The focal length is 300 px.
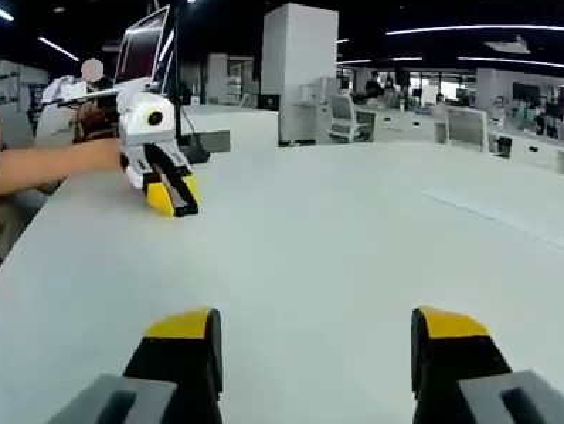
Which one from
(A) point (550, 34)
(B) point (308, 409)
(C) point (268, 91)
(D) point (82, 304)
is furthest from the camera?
(C) point (268, 91)

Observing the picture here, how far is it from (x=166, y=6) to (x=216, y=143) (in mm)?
1414

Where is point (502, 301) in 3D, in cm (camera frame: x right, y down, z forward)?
(18.5, 8.3, 19.9)

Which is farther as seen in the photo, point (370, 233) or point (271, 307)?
point (370, 233)

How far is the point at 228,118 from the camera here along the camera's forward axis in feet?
7.004

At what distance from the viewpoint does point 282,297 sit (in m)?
0.227

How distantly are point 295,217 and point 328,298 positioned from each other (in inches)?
6.53

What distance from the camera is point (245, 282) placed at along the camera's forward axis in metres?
0.242

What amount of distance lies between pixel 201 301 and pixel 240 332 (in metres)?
0.045

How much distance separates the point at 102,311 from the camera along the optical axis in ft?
0.619

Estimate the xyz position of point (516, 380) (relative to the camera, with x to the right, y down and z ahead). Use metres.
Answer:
(0.062, 0.050, 0.055)

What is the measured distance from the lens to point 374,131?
10.013 feet

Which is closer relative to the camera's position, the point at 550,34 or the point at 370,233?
the point at 370,233

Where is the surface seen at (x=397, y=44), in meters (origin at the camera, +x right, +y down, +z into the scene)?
(2.060, -3.060, 4.584)

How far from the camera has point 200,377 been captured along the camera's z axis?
0.072m

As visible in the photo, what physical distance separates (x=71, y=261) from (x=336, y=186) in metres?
0.413

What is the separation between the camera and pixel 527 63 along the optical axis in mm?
3270

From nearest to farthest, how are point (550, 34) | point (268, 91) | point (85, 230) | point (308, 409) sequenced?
point (308, 409) → point (85, 230) → point (550, 34) → point (268, 91)

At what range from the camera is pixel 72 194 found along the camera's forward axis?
16.30 inches

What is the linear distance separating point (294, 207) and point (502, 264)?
275mm

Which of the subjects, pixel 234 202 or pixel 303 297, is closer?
pixel 303 297

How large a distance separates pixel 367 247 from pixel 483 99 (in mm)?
5348

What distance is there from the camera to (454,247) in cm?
29.9
